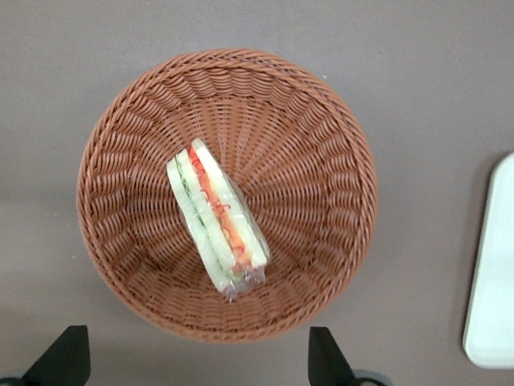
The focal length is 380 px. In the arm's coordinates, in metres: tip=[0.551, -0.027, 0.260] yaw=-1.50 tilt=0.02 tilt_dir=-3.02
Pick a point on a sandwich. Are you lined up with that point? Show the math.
Sandwich: at (218, 217)
Where the gripper would land: (213, 240)
Error right in the picture ~ 0.004 m
Error up in the picture ~ 0.017 m
Picture right, in the arm's axes = (cos(yaw), sin(yaw)) = (cos(-1.50), sin(-1.50)) = (0.071, -0.997)
Picture up, in the arm's axes = (-sin(yaw), cos(yaw)) = (0.997, 0.071)
Move = error right * picture right + error up * picture up = 0.004 * (0.071, -0.997) + 0.017 * (0.997, 0.071) = (0.017, -0.003) m
New position = tip + move = (0.551, -0.027) + (0.017, -0.003) = (0.568, -0.030) m
Distance to move = sqrt(0.017**2 + (-0.003)**2) = 0.017 m
Lined up (within 0.02 m)? 0.017 < 0.02, so yes
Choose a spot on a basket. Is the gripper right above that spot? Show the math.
Basket: at (121, 168)
Where the gripper would land: (213, 240)
Error right in the picture ~ -0.097 m
Error up in the picture ~ 0.054 m
Picture right, in the arm's axes = (cos(yaw), sin(yaw)) = (cos(-1.50), sin(-1.50)) = (0.071, -0.997)
Picture up, in the arm's axes = (-sin(yaw), cos(yaw)) = (0.997, 0.071)
Move = error right * picture right + error up * picture up = -0.097 * (0.071, -0.997) + 0.054 * (0.997, 0.071) = (0.047, 0.101) m
New position = tip + move = (0.551, -0.027) + (0.047, 0.101) = (0.598, 0.074) m
Distance to move = sqrt(0.047**2 + 0.101**2) = 0.111 m
Lined up (within 0.02 m)? 0.111 >= 0.02, so no
